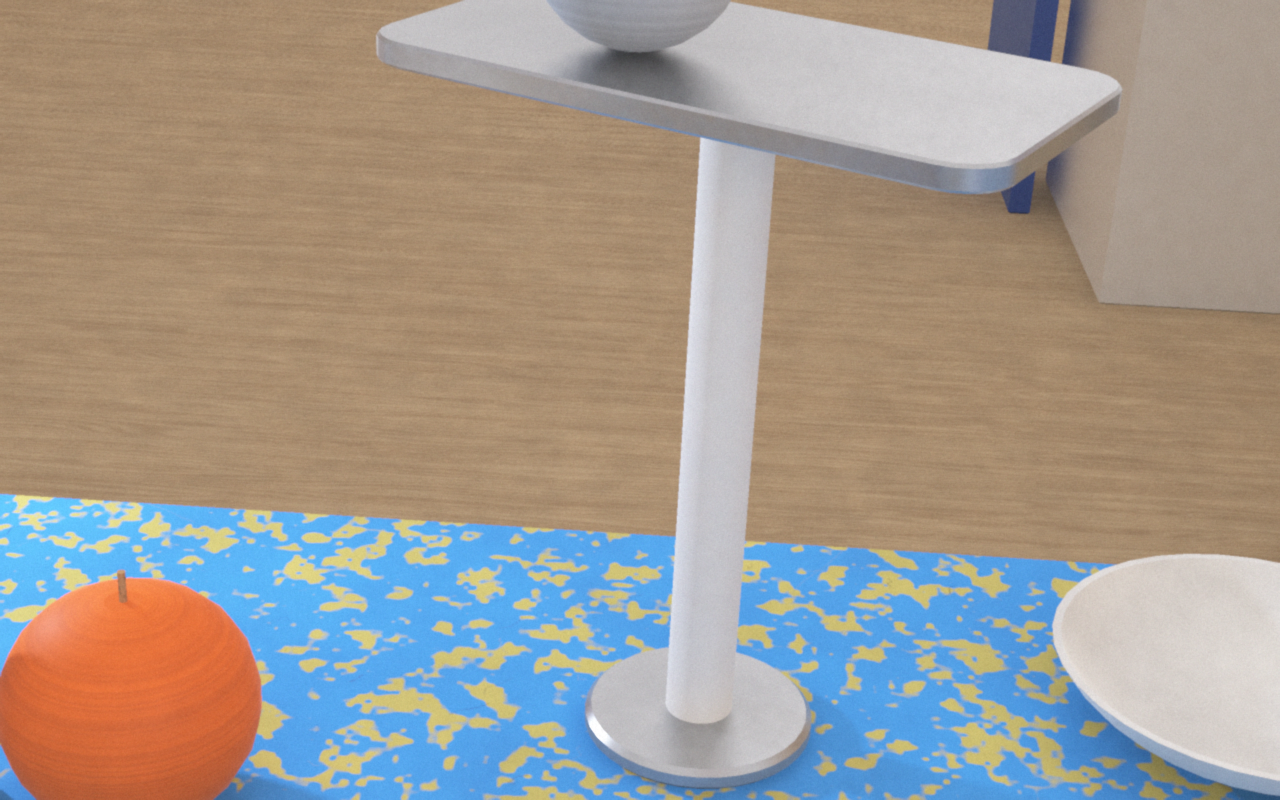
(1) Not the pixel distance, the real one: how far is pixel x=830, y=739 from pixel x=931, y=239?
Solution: 2.59 meters
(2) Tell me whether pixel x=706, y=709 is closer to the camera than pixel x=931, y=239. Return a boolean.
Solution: true
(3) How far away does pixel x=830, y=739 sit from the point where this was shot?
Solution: 0.67 meters
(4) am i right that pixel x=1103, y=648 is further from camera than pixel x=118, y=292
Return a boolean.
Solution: false
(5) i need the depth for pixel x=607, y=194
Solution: 3.33 meters
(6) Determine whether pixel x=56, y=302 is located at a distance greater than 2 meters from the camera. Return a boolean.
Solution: true
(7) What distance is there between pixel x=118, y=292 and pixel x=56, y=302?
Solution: 0.09 meters
